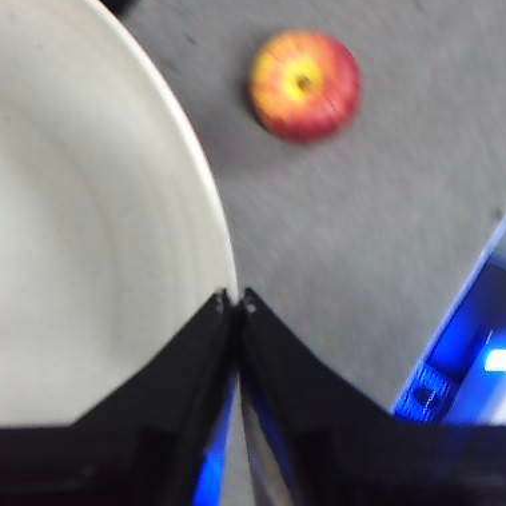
From where the picture was taken, the apple is about 413 mm away.
Measured across, the apple comes to 76 mm.
From the viewpoint of this photo, the plate at (15, 228) is 182 mm away.
